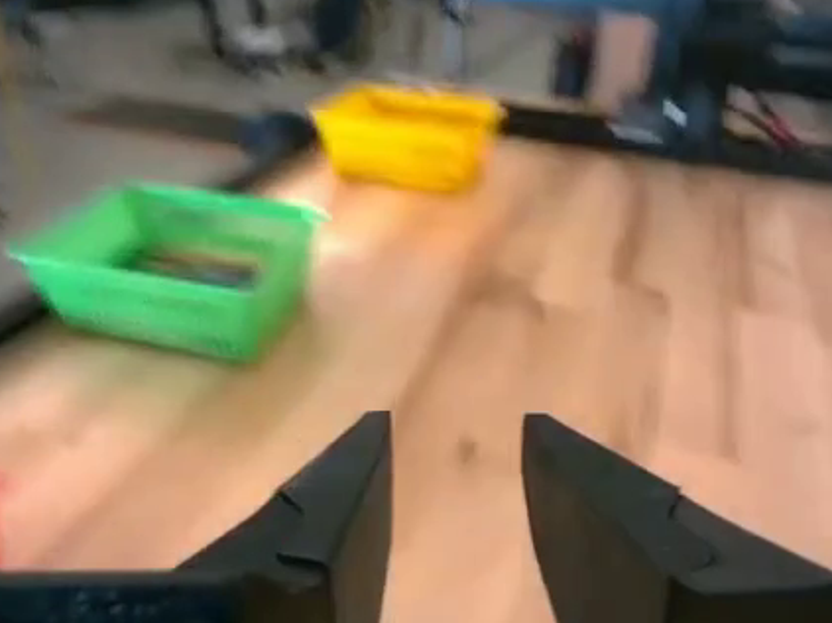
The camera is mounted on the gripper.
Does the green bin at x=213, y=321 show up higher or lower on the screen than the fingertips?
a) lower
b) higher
b)

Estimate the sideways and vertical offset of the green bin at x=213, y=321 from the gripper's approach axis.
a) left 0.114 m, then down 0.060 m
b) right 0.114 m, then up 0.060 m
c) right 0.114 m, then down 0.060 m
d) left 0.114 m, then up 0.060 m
a)

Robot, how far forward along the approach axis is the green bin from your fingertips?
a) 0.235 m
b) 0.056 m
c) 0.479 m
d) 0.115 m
a)

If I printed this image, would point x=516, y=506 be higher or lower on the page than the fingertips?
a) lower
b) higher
a)

